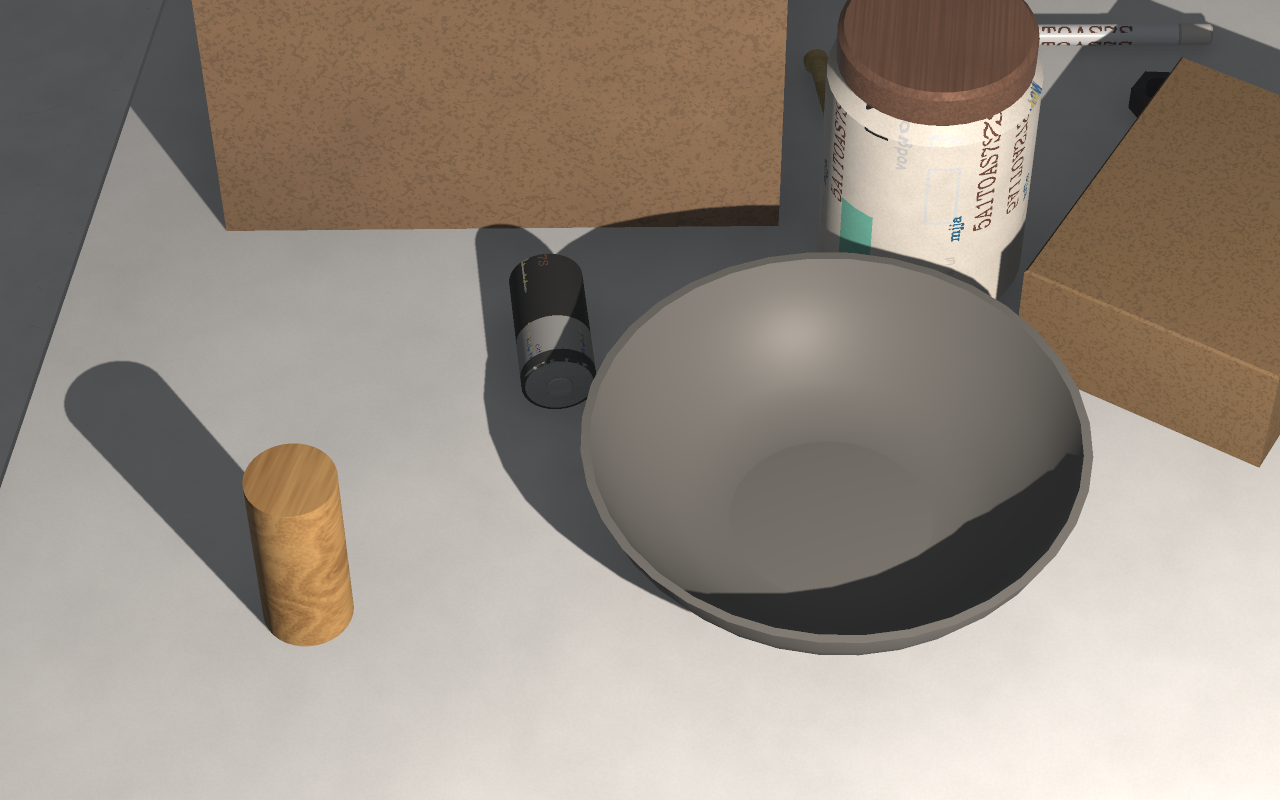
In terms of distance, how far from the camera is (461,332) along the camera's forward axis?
1.091 meters

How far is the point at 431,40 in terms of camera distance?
3.462 ft

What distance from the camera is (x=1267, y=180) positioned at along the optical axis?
3.521ft

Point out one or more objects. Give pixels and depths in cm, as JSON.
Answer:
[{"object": "cylinder", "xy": [299, 543], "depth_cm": 96.2}, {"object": "bowl", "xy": [836, 451], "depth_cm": 104.9}]

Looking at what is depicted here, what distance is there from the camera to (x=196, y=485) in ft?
3.432

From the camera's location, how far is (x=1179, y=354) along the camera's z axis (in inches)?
40.62

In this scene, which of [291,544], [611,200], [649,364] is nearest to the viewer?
[291,544]

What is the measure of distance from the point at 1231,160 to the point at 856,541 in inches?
7.68

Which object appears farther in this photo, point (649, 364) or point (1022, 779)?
point (649, 364)

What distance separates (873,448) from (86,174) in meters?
1.492

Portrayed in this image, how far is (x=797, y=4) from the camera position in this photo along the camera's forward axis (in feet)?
3.947

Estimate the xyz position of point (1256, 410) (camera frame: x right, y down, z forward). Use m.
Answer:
(0.205, 0.003, 1.030)

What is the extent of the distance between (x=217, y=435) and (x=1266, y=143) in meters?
0.378

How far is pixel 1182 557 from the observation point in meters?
1.024

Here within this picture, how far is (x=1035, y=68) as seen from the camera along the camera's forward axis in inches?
40.56

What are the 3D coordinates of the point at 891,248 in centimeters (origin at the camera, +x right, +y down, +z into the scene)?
(8.6, -5.2, 106.0)

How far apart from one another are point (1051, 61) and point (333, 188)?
28.1 cm
